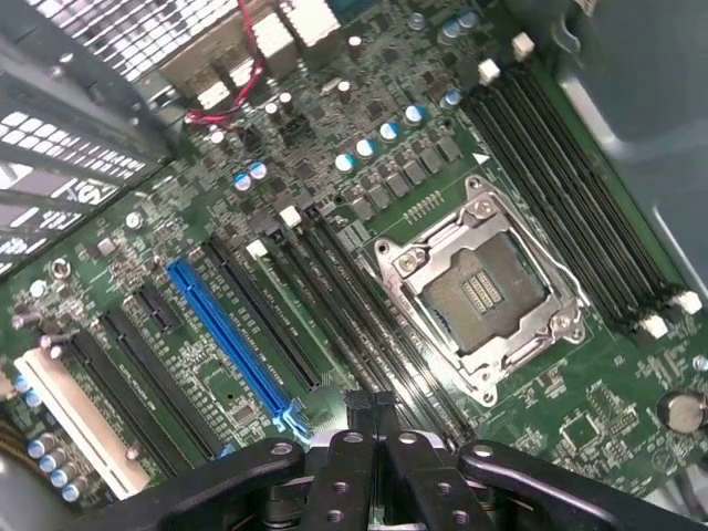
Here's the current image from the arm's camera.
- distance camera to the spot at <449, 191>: 219mm
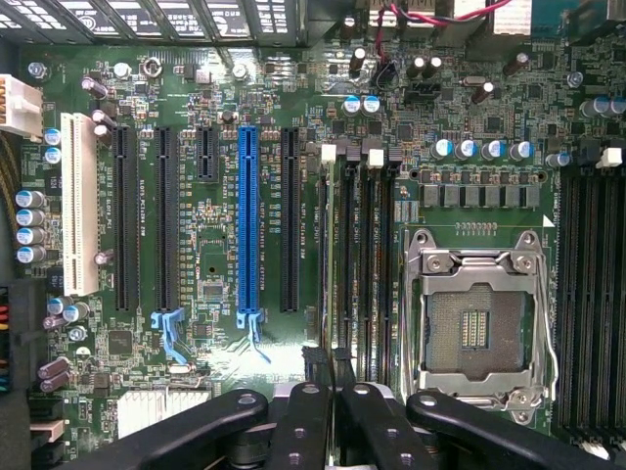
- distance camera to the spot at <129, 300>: 190mm
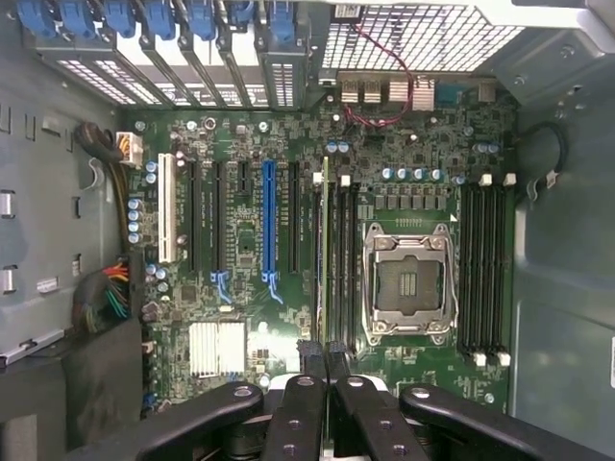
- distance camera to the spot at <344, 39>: 228mm
